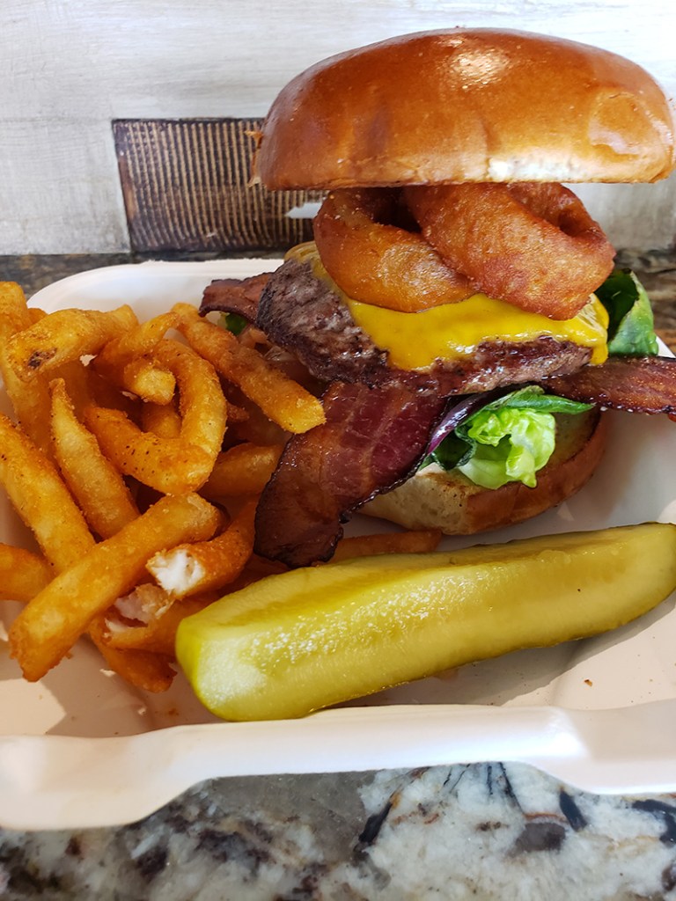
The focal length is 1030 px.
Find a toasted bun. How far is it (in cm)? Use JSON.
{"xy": [496, 503], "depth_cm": 31.8}
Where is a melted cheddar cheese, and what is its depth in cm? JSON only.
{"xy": [463, 325], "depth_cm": 28.3}
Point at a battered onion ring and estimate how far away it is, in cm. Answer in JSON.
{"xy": [518, 241], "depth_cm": 27.0}
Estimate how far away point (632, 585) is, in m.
0.275
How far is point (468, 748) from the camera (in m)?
0.228
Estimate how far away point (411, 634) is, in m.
0.255
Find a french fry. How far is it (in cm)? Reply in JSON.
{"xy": [103, 580], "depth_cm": 25.3}
